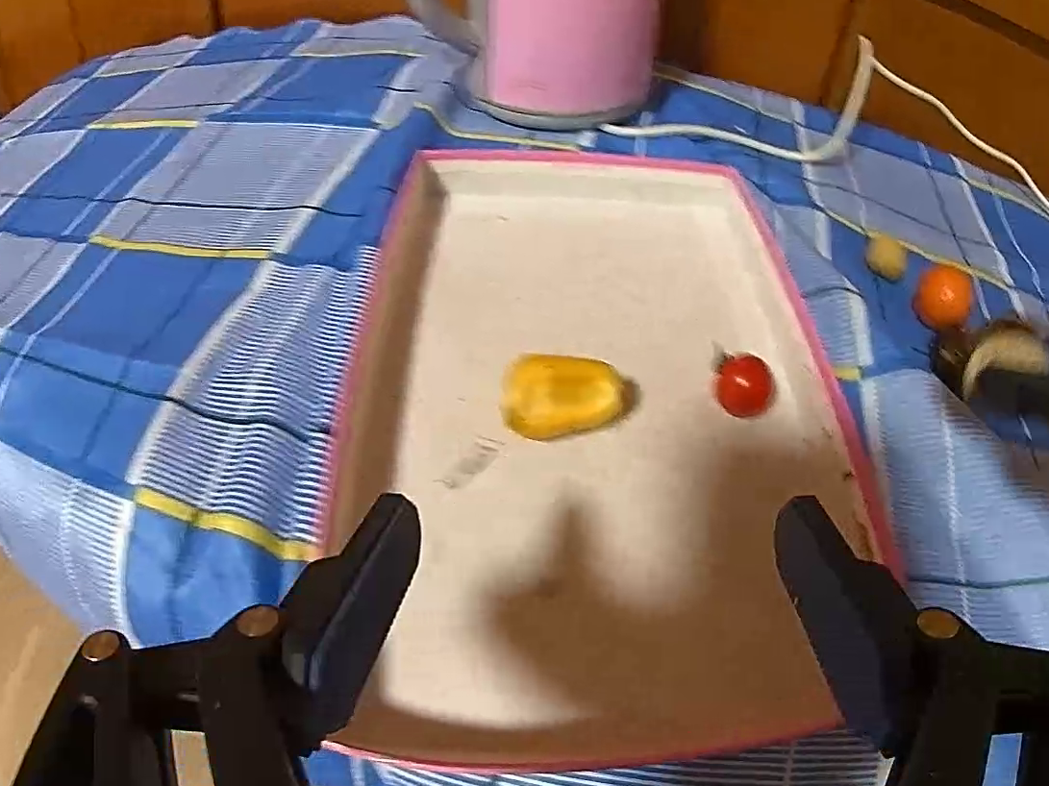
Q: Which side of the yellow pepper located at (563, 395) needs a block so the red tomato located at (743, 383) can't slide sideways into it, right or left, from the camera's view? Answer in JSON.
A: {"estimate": "right"}
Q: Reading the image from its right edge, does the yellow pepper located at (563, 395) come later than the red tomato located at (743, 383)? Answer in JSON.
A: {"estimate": "yes"}
